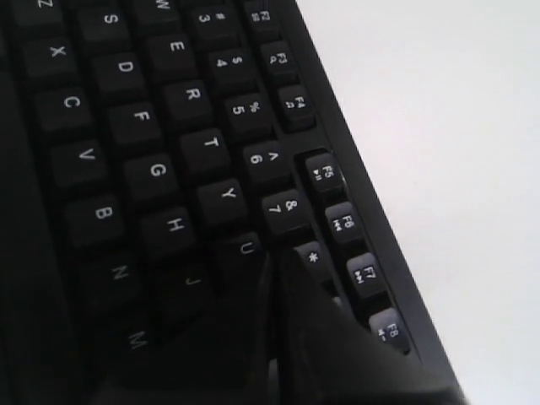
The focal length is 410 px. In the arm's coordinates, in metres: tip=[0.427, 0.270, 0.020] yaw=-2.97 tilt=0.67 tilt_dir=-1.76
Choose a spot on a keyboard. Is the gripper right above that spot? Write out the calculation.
Keyboard: pixel (153, 126)
Where the gripper would land: (263, 301)
Gap right in the picture ≈ -0.038 m
Gap up in the picture ≈ 0.055 m
Picture right, in the arm's axes = (cos(yaw), sin(yaw)) = (cos(-2.97), sin(-2.97)) = (-0.985, -0.171)
Picture up, in the arm's axes = (-sin(yaw), cos(yaw)) = (0.171, -0.985)
Move = gap right × picture right + gap up × picture up = -0.038 × (-0.985, -0.171) + 0.055 × (0.171, -0.985) = (0.047, -0.048) m
New position = tip + move = (0.427, 0.270) + (0.047, -0.048) = (0.474, 0.222) m
Length of the move = √(0.047² + (-0.048)²) = 0.067 m
Lined up (within 0.02 m)? 0.067 ≥ 0.02, so no
